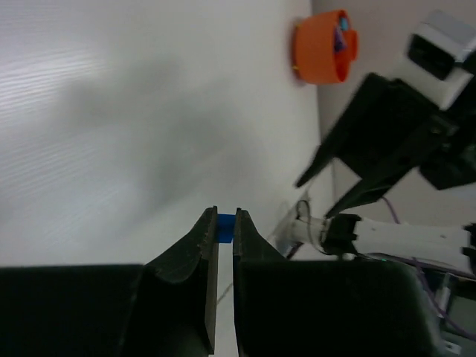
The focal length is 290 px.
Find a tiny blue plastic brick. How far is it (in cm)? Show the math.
Position in the image: (224, 228)
Endpoints: (224, 243), (226, 214)
Size in the image = sqrt((226 - 224)^2 + (243 - 214)^2) = 29 px
Physical size ≈ 1.4 cm
Distance = focal length * physical size / size in the image = 290 * 1.4 / 29 = 14.0 cm
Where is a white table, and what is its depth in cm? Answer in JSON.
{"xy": [112, 111], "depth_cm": 30.5}
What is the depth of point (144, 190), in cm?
35.0
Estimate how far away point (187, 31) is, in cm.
38.0
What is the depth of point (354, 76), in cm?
78.4
